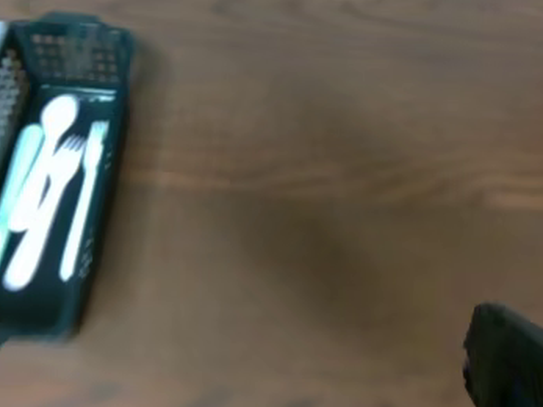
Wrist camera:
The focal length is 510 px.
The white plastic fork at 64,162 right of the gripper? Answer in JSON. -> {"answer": false}
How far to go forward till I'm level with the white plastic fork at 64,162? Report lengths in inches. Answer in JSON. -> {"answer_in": 15}
